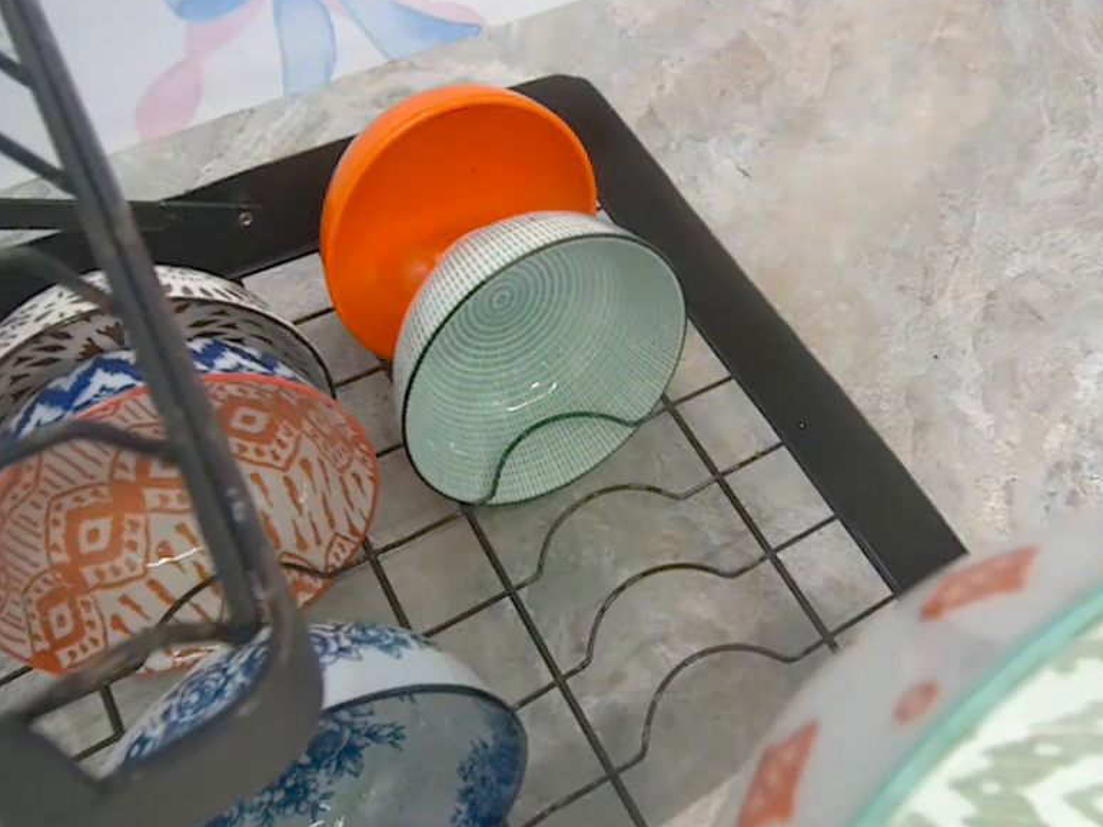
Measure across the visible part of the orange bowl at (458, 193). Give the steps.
Actual span ≈ 10.3 cm
Edge pixels: (326, 276), (559, 116)
Apparent span = √((559 − 326)² + (276 − 116)²) = 283 px
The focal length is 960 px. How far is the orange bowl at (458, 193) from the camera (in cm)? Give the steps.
Depth = focal length × actual span ÷ apparent span = 960 × 10.3 ÷ 283 = 34.9 cm
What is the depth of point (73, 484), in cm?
31.1
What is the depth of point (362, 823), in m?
0.300
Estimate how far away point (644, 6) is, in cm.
57.3
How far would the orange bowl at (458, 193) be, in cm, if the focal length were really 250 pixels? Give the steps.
Depth = focal length × actual span ÷ apparent span = 250 × 10.3 ÷ 283 = 9.1 cm
